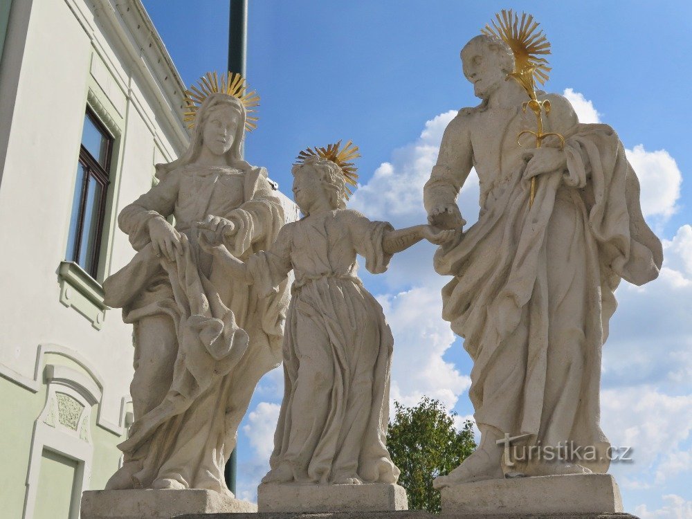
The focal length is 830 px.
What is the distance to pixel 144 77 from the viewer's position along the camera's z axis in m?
13.0

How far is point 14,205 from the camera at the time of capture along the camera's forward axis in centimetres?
838

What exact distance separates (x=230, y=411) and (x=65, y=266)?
14.9 ft

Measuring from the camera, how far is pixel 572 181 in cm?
464

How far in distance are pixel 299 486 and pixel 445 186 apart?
203cm

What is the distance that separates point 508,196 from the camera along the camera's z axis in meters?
4.82

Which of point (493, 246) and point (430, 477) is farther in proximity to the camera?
point (430, 477)

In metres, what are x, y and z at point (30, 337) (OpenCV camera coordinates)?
(-3.25, 0.80, 8.52)

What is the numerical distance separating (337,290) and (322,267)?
18 centimetres

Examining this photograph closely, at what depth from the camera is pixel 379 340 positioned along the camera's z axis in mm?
4859

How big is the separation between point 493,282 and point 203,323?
182 cm

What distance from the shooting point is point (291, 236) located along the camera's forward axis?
516 centimetres

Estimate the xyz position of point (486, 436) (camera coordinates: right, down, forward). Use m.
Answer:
(0.74, 0.93, 4.34)

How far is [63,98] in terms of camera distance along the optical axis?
980 centimetres

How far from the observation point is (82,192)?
35.3ft

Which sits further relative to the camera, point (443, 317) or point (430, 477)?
point (430, 477)

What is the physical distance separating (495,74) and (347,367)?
2062 mm

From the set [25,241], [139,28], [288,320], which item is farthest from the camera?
[139,28]

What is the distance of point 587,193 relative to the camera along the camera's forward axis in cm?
476

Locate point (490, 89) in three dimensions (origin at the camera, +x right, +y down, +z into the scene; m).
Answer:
(0.91, -1.07, 5.19)

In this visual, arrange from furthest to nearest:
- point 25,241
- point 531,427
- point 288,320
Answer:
point 25,241
point 288,320
point 531,427

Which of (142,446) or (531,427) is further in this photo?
(142,446)

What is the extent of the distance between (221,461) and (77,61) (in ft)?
21.9
